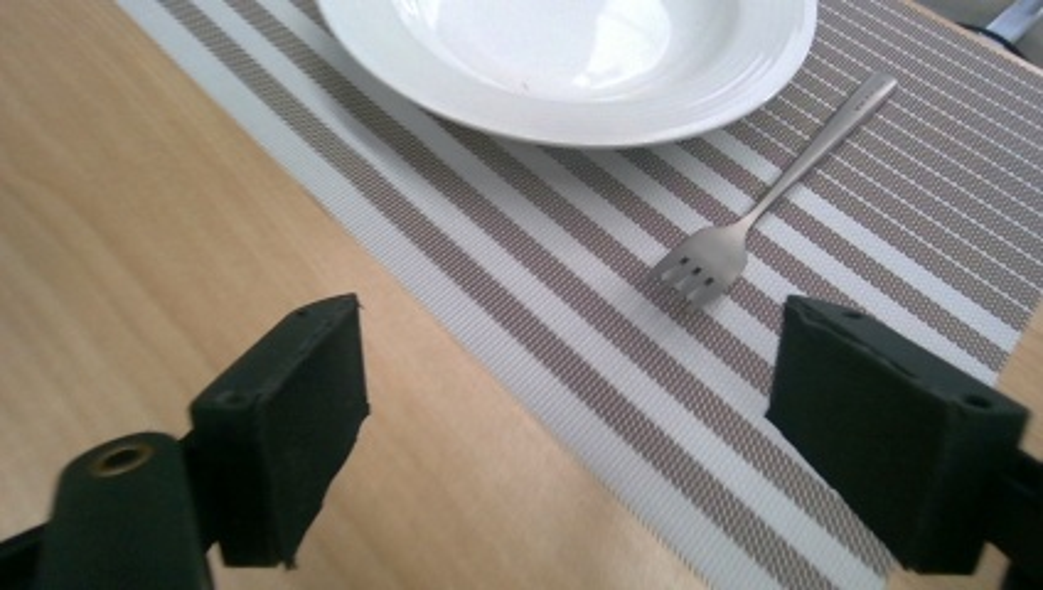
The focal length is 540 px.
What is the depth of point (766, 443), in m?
0.174
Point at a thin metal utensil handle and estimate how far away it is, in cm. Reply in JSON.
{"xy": [874, 92], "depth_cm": 24.2}
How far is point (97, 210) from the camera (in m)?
0.198
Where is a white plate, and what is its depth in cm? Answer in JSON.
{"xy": [559, 72], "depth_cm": 23.4}
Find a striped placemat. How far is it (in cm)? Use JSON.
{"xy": [520, 229], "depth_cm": 20.4}
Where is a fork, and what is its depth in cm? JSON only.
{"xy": [699, 266], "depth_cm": 20.0}
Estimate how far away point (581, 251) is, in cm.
20.2
